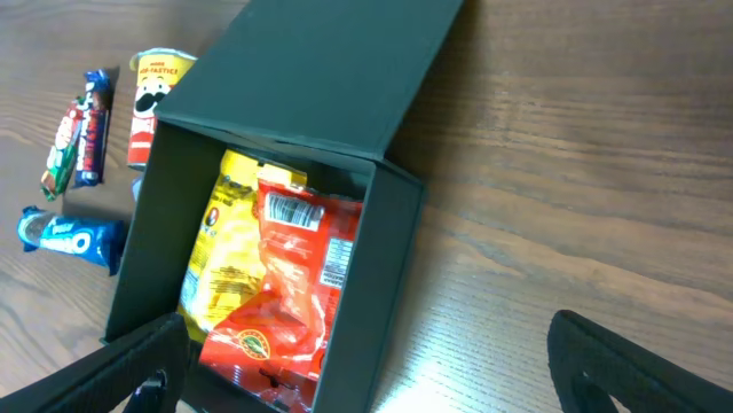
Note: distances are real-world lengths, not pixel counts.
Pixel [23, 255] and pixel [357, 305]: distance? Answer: 55.8 centimeters
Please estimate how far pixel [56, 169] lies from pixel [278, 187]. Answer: 38.8 centimeters
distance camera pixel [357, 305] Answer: 21.2 centimeters
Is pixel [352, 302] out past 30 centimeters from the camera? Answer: no
